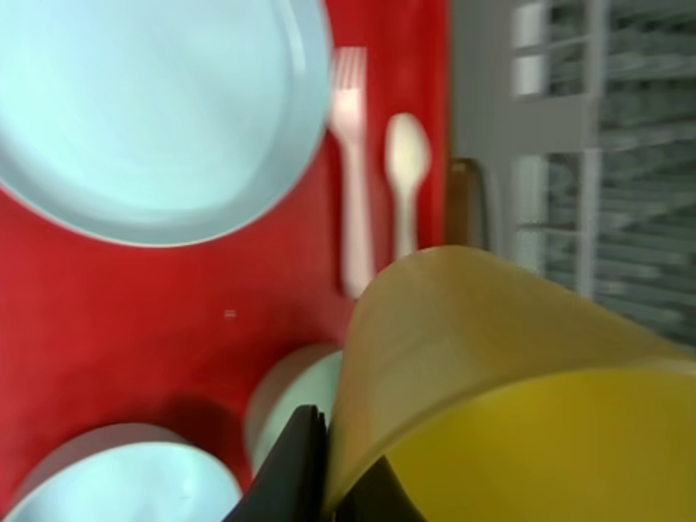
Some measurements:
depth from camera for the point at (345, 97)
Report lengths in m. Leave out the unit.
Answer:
0.29
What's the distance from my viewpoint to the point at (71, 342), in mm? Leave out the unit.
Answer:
232
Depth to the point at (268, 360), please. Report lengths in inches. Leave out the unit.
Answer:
12
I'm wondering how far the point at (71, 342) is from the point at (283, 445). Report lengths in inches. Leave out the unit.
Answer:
8
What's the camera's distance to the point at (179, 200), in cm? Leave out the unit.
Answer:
25
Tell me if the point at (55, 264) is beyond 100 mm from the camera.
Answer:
yes
